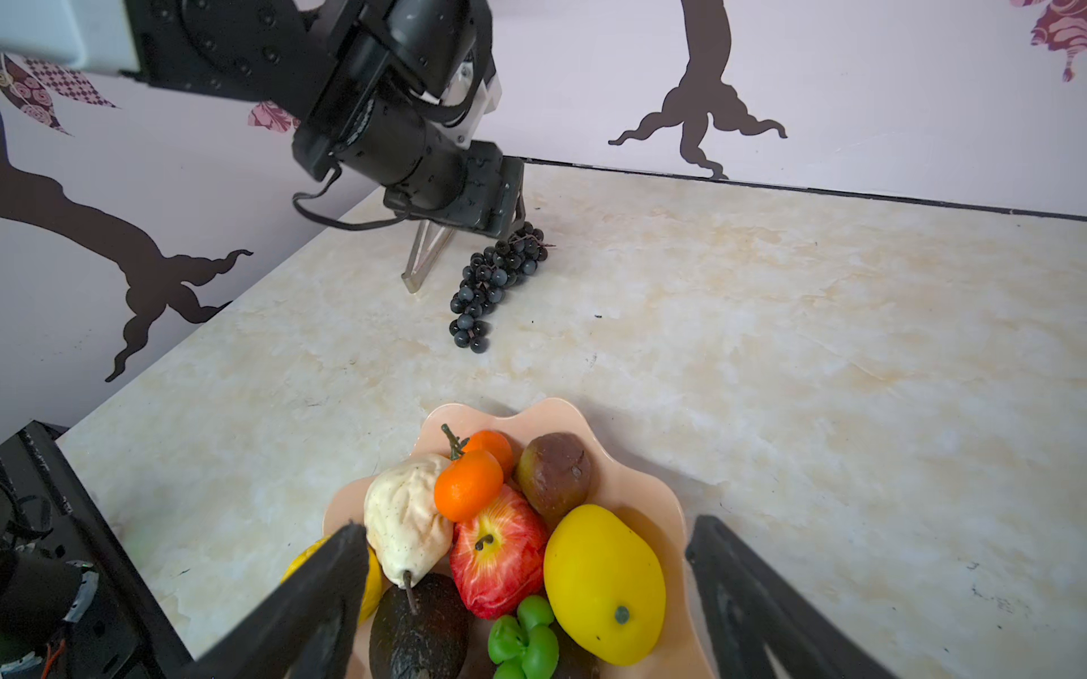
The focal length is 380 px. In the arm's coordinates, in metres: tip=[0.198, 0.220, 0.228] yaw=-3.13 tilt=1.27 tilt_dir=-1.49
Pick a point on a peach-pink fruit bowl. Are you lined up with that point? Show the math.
Peach-pink fruit bowl: pixel (547, 405)
Where the gripper would land if lowered straight down: (579, 636)
Error right in the image ≈ -0.012 m
Error up in the image ≈ 0.136 m
Image right, in the arm's axes = (cos(yaw), sin(yaw)) = (cos(-3.13), sin(-3.13)) = (-1.000, -0.012)
Image up, in the arm's axes = (-sin(yaw), cos(yaw)) = (0.012, -1.000)
Move = error right · image right + error up · image up = -0.012 · (-1.000, -0.012) + 0.136 · (0.012, -1.000) = (0.014, -0.136) m
New position = tip + move = (0.198, 0.220) + (0.014, -0.136) = (0.212, 0.084) m
Length of the move = √(0.014² + (-0.136)²) = 0.137 m
Lined up (within 0.02 m)? 0.137 ≥ 0.02, so no
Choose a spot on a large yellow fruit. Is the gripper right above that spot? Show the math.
Large yellow fruit: pixel (603, 581)
Where the gripper would land if lowered straight down: (579, 636)
Error right in the image ≈ 0.015 m
Error up in the image ≈ 0.017 m
Image right, in the arm's axes = (cos(yaw), sin(yaw)) = (cos(-3.13), sin(-3.13)) = (-1.000, -0.012)
Image up, in the arm's axes = (-sin(yaw), cos(yaw)) = (0.012, -1.000)
Move = error right · image right + error up · image up = 0.015 · (-1.000, -0.012) + 0.017 · (0.012, -1.000) = (-0.015, -0.017) m
New position = tip + move = (0.198, 0.220) + (-0.015, -0.017) = (0.183, 0.203) m
Length of the move = √((-0.015)² + (-0.017)²) = 0.023 m
Lined up (within 0.02 m)? 0.023 ≥ 0.02, so no
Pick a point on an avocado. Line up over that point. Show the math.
Avocado: pixel (420, 631)
Where the gripper would land if lowered straight down: (579, 636)
Error right in the image ≈ -0.083 m
Error up in the image ≈ 0.005 m
Image right, in the arm's axes = (cos(yaw), sin(yaw)) = (cos(-3.13), sin(-3.13)) = (-1.000, -0.012)
Image up, in the arm's axes = (-sin(yaw), cos(yaw)) = (0.012, -1.000)
Move = error right · image right + error up · image up = -0.083 · (-1.000, -0.012) + 0.005 · (0.012, -1.000) = (0.083, -0.004) m
New position = tip + move = (0.198, 0.220) + (0.083, -0.004) = (0.281, 0.216) m
Length of the move = √(0.083² + (-0.004)²) = 0.083 m
Already lined up (within 0.02 m)? 0.083 ≥ 0.02, so no
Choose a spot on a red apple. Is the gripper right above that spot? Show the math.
Red apple: pixel (500, 555)
Where the gripper would land if lowered straight down: (579, 636)
Error right in the image ≈ -0.045 m
Error up in the image ≈ 0.040 m
Image right, in the arm's axes = (cos(yaw), sin(yaw)) = (cos(-3.13), sin(-3.13)) = (-1.000, -0.012)
Image up, in the arm's axes = (-sin(yaw), cos(yaw)) = (0.012, -1.000)
Move = error right · image right + error up · image up = -0.045 · (-1.000, -0.012) + 0.040 · (0.012, -1.000) = (0.045, -0.039) m
New position = tip + move = (0.198, 0.220) + (0.045, -0.039) = (0.243, 0.181) m
Length of the move = √(0.045² + (-0.039)²) = 0.060 m
Lined up (within 0.02 m)? 0.060 ≥ 0.02, so no
